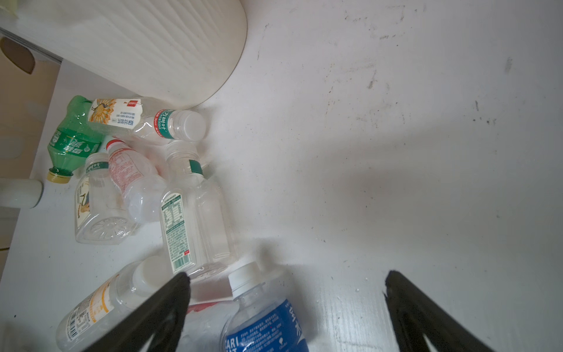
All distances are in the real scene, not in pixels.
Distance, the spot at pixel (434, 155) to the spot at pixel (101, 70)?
38.3 cm
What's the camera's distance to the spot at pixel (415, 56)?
21.3 cm
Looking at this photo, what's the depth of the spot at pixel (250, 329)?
15.6 cm
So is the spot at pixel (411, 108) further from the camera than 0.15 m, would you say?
yes
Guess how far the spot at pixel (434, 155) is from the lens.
18.7 cm
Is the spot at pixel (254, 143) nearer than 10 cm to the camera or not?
no
